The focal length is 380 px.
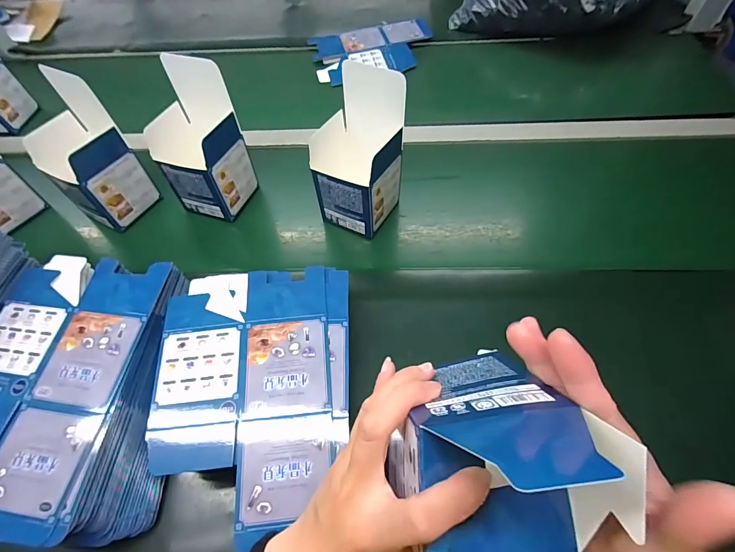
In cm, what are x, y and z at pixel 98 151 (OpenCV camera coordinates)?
(-33.0, -15.2, 46.4)

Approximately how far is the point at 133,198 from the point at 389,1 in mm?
689

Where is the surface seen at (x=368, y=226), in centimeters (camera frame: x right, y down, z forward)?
(0.1, -6.5, 49.2)

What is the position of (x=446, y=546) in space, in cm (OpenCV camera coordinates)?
(3.8, 13.1, 18.3)

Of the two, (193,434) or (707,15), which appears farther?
(707,15)

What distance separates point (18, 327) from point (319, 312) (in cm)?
29.0

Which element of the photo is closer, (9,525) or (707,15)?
(9,525)

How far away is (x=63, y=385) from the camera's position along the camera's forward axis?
33.8cm

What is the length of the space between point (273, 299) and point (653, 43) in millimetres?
855

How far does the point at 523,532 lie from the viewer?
0.635 ft

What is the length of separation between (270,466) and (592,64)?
900 mm

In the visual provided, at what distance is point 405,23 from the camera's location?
0.75 m

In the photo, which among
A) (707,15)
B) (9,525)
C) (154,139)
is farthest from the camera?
(707,15)

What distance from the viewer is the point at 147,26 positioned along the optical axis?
0.80 meters

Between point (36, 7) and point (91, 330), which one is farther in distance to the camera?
point (36, 7)

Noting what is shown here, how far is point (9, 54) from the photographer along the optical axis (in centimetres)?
74.7

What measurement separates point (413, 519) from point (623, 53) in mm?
916

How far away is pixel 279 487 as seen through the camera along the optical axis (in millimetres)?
304

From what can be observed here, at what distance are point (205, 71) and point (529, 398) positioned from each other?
1.534 feet

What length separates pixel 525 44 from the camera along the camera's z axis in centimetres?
74.6

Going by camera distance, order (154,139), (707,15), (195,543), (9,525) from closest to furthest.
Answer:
(9,525) → (195,543) → (154,139) → (707,15)

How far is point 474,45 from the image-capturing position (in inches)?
29.18

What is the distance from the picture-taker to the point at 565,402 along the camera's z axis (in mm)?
189
